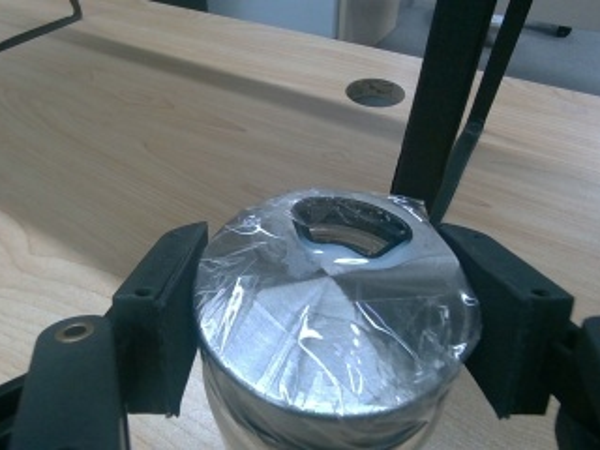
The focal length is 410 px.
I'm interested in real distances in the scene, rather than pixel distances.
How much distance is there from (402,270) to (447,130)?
0.356 ft

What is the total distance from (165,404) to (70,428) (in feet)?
0.098

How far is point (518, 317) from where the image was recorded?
0.078m

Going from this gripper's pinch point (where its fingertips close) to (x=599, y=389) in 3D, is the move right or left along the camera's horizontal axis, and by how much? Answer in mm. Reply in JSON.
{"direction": "right", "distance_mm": 39}

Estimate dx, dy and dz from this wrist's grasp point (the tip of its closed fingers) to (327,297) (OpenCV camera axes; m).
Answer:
(0.001, 0.009, -0.025)

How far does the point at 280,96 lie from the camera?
1.418ft

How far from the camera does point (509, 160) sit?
0.350m

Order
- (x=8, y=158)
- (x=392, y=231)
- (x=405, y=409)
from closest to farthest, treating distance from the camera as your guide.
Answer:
(x=405, y=409), (x=392, y=231), (x=8, y=158)

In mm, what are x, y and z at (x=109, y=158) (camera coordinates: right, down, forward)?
(-171, -60, 361)

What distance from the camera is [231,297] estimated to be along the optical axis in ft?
0.285

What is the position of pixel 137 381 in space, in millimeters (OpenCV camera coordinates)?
(-30, 29, 74)

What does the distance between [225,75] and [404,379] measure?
45.3 centimetres

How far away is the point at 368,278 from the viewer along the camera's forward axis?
0.092 m

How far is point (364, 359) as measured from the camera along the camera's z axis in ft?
0.260

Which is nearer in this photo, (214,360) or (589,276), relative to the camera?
(214,360)

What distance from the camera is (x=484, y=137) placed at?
373 mm

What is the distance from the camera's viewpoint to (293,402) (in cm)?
7.1

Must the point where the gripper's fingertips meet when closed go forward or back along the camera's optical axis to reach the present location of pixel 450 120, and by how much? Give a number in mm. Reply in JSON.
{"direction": "forward", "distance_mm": 65}

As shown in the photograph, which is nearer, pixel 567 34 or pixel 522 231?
pixel 522 231

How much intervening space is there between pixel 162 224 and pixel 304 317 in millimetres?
242

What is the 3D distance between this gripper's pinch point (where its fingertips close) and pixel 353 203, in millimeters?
19

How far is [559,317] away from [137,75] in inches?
19.77

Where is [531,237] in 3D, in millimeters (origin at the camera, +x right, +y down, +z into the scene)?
(161, 8, 289)

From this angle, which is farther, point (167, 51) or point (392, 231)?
point (167, 51)

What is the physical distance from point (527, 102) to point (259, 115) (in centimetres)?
27.0

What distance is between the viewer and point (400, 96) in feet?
1.403

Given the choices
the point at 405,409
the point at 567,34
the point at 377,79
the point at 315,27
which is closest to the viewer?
the point at 405,409
